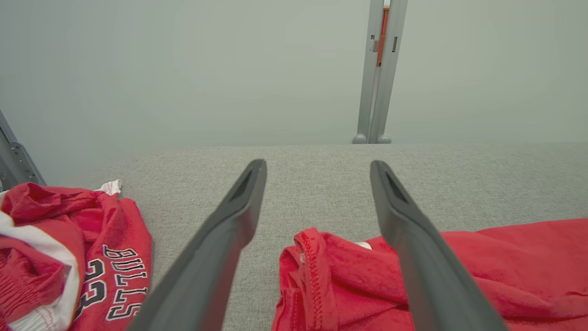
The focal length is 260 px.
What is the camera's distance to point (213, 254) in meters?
0.067

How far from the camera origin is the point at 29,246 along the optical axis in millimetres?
186

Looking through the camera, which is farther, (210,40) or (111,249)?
(210,40)

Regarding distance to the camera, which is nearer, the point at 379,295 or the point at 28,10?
the point at 379,295

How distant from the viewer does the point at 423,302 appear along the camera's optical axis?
62 mm

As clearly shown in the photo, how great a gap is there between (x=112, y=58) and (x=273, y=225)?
63.2cm

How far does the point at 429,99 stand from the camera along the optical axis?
655 mm

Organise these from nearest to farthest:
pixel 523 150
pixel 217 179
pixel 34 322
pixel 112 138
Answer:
pixel 34 322 → pixel 217 179 → pixel 523 150 → pixel 112 138

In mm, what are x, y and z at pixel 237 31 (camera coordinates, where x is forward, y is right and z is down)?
(584, -129, -309)

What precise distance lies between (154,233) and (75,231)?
0.223 ft

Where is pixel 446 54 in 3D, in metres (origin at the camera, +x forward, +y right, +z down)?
(0.591, 0.370, -0.269)

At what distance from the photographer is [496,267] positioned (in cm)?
19.6

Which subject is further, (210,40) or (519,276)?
(210,40)

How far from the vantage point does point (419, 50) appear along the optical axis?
590mm

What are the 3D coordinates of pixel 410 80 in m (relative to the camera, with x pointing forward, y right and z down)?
(0.631, 0.294, -0.215)

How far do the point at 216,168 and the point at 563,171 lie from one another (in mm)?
490

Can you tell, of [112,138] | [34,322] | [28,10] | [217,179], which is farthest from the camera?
[112,138]

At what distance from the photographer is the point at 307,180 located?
1.078 feet

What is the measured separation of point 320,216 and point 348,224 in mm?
30

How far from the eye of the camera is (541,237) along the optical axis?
0.218 meters

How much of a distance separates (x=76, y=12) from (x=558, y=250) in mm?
907

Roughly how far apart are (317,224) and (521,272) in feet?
0.572

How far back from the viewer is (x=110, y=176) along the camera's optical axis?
36.4 centimetres
